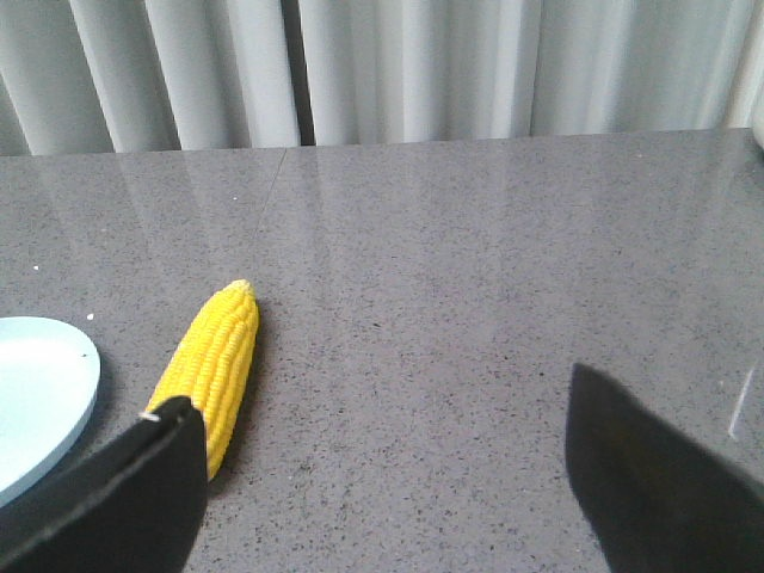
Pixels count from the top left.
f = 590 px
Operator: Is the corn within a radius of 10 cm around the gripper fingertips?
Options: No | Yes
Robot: No
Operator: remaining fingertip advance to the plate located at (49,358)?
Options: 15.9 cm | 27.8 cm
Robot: 27.8 cm
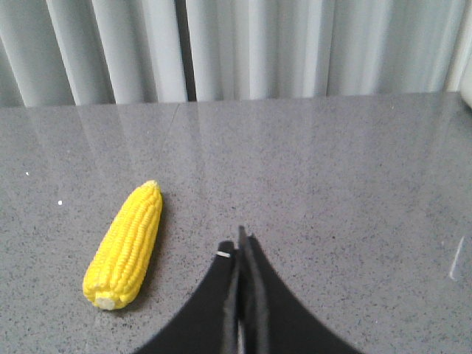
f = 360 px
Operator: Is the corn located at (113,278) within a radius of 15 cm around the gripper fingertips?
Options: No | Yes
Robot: No
